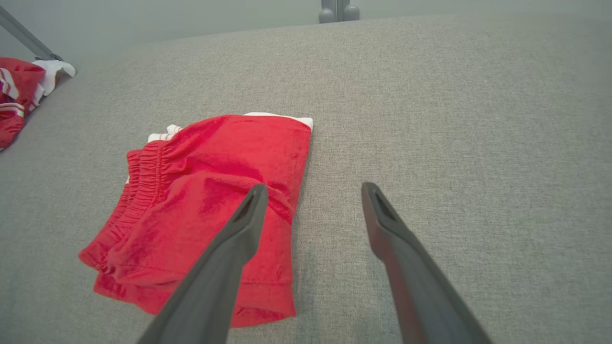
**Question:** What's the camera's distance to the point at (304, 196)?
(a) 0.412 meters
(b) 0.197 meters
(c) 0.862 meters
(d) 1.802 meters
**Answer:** b

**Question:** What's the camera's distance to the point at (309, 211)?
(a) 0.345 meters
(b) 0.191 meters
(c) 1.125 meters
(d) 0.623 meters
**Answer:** b

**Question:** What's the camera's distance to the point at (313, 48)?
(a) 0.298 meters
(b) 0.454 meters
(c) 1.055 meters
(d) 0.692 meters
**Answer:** a

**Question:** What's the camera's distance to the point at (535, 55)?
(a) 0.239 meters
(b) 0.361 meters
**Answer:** a

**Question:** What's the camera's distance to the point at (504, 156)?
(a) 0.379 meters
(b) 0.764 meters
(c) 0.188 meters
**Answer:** c

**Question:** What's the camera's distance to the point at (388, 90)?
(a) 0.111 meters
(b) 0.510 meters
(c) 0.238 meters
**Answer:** c

